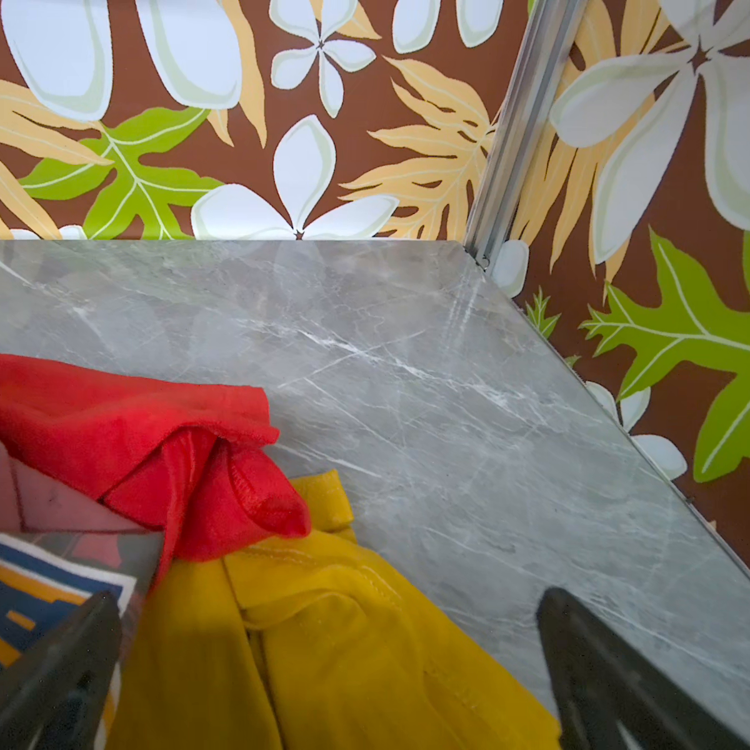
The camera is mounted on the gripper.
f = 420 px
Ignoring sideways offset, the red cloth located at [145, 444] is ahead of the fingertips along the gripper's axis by 5.3 centimeters.
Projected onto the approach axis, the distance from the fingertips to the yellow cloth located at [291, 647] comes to 2.8 centimeters.
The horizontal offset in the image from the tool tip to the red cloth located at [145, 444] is 5.8 centimeters to the left.
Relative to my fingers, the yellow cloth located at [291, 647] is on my left.
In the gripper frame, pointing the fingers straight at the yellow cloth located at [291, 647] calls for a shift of 1.0 centimeters to the left and 5.6 centimeters down.
